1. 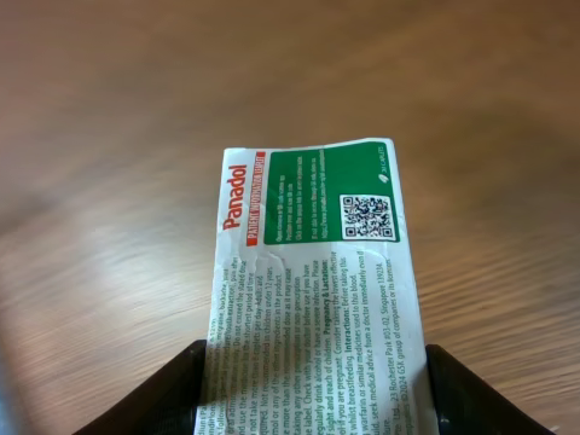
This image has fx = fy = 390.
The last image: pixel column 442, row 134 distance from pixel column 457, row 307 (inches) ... 3.2
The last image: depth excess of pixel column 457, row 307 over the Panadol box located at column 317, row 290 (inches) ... 3.5
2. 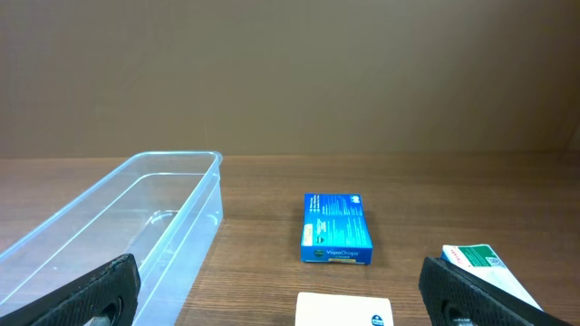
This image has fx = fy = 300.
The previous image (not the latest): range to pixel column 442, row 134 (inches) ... 7.0
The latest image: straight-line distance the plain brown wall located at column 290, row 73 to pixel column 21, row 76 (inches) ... 21.4
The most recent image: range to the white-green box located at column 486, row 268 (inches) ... 11.8
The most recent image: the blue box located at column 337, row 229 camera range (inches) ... 14.2
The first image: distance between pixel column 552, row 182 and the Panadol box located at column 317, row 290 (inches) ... 5.4
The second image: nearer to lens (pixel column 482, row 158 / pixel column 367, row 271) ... pixel column 367, row 271
